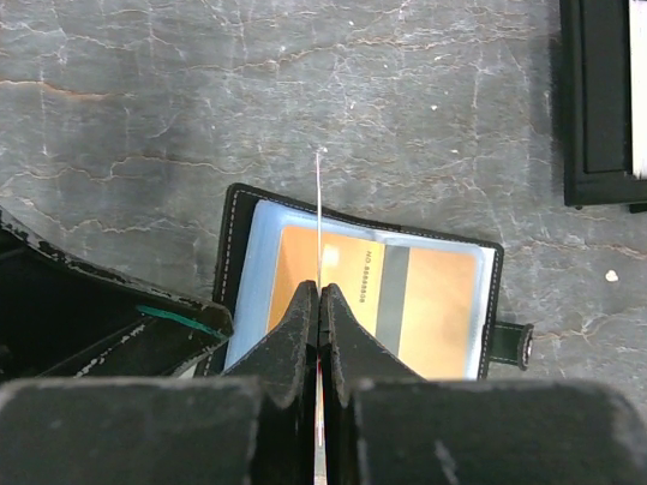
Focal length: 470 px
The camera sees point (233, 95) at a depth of 0.241 m.
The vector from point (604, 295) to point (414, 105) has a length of 0.149 m.
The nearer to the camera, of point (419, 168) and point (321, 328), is point (321, 328).
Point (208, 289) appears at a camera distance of 0.235 m.
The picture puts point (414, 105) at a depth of 0.251 m.
